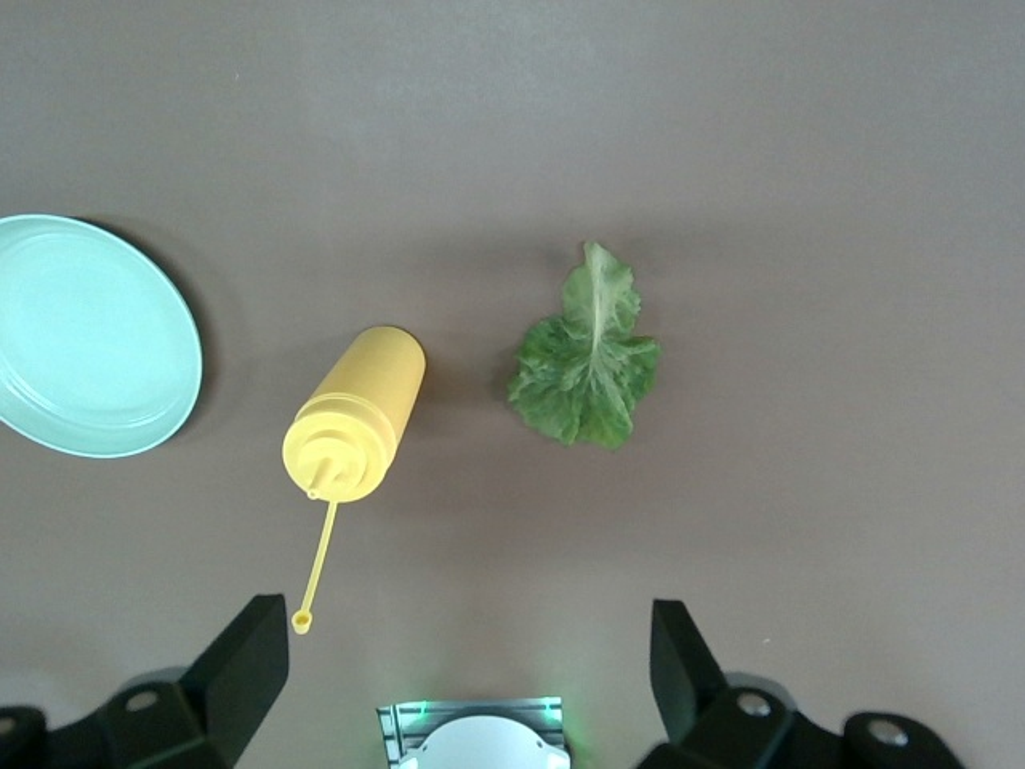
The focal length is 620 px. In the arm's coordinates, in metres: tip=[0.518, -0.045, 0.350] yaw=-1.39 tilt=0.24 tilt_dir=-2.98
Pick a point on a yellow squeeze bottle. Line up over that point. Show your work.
Yellow squeeze bottle: at (343, 436)
Where the gripper would land: (500, 305)
Offset right in the picture ≈ -0.087 m
Offset up in the picture ≈ -0.037 m
Picture right, in the arm's axes = (cos(yaw), sin(yaw)) = (cos(-1.39), sin(-1.39)) = (0.180, -0.984)
Picture up, in the arm's axes = (-sin(yaw), cos(yaw)) = (0.984, 0.180)
Move = offset right × picture right + offset up × picture up = -0.087 × (0.180, -0.984) + (-0.037) × (0.984, 0.180) = (-0.052, 0.079) m
Goal = tip + move = (0.518, -0.045) + (-0.052, 0.079) = (0.466, 0.034) m
Length of the move = √((-0.052)² + 0.079²) = 0.095 m
Lined up to begin with (within 0.02 m)? 0.095 ≥ 0.02, so no
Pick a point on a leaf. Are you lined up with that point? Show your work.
Leaf: at (578, 385)
Where the gripper would land: (500, 305)
Offset right in the picture ≈ 0.063 m
Offset up in the picture ≈ -0.063 m
Picture right, in the arm's axes = (cos(yaw), sin(yaw)) = (cos(-1.39), sin(-1.39)) = (0.180, -0.984)
Picture up, in the arm's axes = (-sin(yaw), cos(yaw)) = (0.984, 0.180)
Move = offset right × picture right + offset up × picture up = 0.063 × (0.180, -0.984) + (-0.063) × (0.984, 0.180) = (-0.051, -0.073) m
Goal = tip + move = (0.518, -0.045) + (-0.051, -0.073) = (0.467, -0.118) m
Length of the move = √((-0.051)² + (-0.073)²) = 0.089 m
Lined up (within 0.02 m)? 0.089 ≥ 0.02, so no
